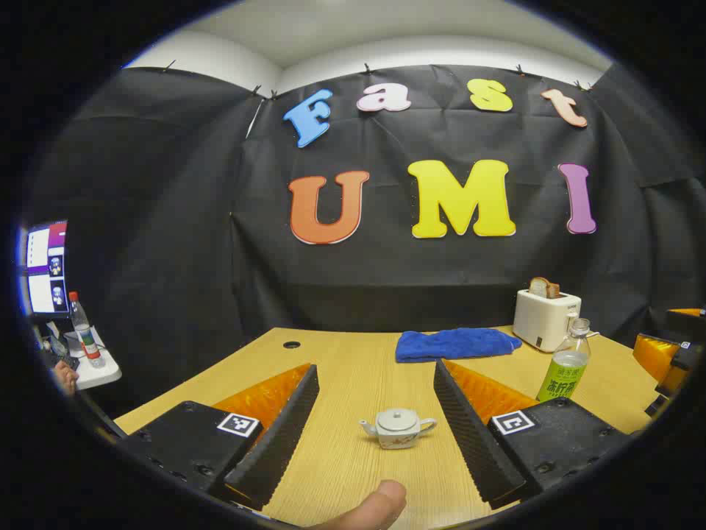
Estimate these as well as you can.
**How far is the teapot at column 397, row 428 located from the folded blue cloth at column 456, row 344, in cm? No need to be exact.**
39 centimeters

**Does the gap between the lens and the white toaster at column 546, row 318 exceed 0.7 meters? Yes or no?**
no

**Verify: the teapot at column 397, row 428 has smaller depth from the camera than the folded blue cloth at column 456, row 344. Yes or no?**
yes

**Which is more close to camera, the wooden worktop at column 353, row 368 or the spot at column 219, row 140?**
the wooden worktop at column 353, row 368

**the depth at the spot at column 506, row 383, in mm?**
332 millimeters

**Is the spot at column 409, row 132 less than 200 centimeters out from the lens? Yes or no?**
yes

